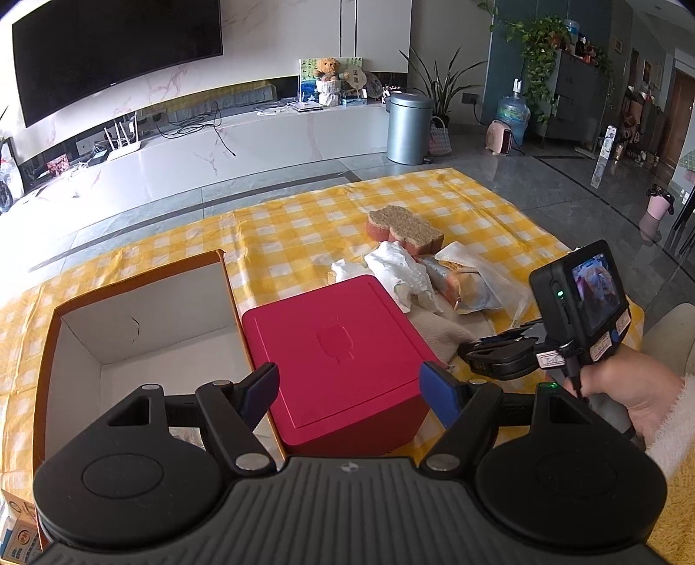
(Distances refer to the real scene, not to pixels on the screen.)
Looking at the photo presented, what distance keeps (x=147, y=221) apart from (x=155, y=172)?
0.267 meters

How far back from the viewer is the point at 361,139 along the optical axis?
172.7cm

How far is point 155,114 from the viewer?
52.83 inches

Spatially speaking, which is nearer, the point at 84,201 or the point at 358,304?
the point at 358,304

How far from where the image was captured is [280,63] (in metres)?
1.452

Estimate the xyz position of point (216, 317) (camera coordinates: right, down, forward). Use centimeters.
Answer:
(-15.0, 3.0, 35.0)

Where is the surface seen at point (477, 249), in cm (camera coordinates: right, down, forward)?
(20.8, -6.7, 49.4)

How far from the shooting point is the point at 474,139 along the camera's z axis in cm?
214.5

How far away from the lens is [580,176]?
189.6 centimetres

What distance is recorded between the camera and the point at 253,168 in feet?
5.199

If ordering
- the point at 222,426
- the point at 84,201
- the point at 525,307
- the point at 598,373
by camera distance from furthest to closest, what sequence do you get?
the point at 84,201 > the point at 525,307 > the point at 598,373 > the point at 222,426

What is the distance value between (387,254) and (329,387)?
0.237m

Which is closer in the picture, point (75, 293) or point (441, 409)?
point (441, 409)

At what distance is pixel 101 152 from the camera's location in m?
1.247

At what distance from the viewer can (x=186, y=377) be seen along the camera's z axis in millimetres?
315

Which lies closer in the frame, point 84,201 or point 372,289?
point 372,289

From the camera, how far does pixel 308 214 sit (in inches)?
21.76

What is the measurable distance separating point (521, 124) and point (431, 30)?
1.012 m

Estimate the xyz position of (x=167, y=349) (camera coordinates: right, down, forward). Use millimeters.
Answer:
(-214, 69, 338)

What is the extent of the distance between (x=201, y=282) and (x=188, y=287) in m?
0.015

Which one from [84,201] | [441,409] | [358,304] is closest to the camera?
[441,409]

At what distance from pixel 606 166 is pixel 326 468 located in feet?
11.763

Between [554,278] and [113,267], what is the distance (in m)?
0.603
